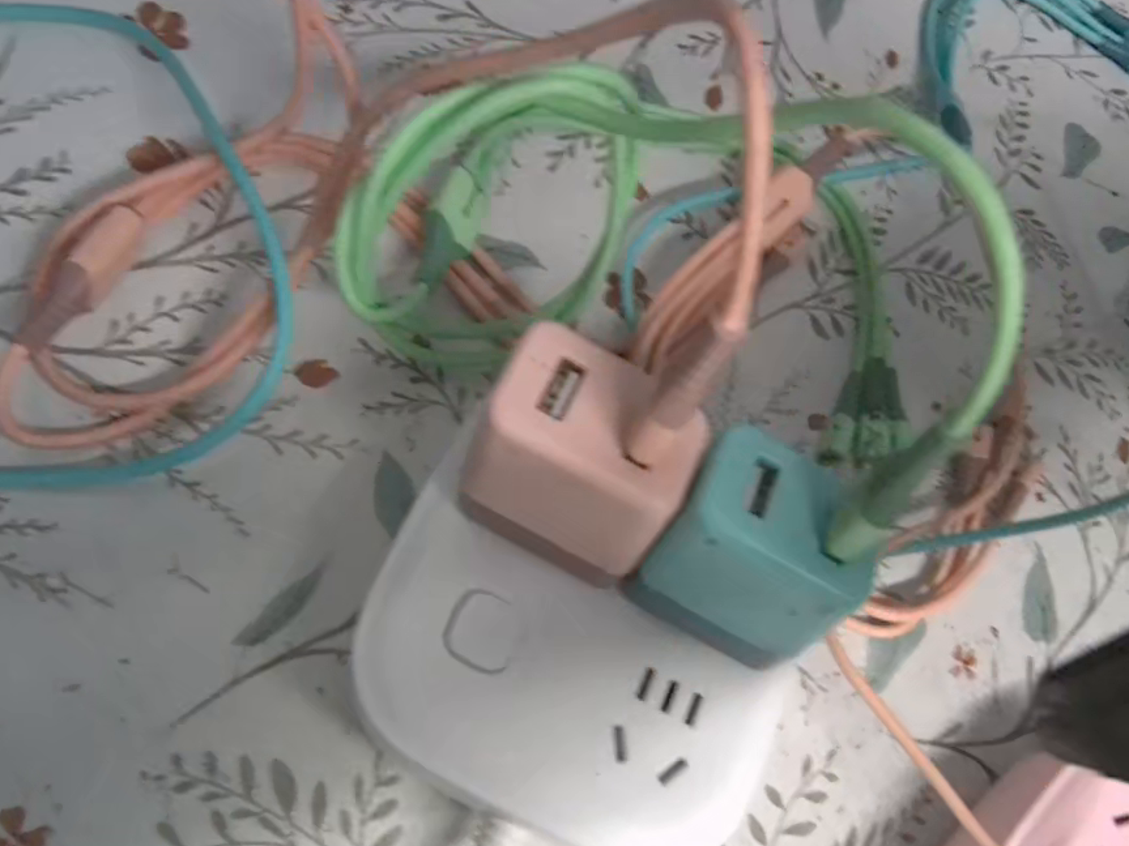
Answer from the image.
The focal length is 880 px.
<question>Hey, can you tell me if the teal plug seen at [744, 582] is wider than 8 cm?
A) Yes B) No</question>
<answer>B)</answer>
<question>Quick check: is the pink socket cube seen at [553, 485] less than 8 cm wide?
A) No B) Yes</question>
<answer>B)</answer>
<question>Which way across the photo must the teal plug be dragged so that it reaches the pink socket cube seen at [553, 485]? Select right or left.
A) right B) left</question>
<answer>B)</answer>
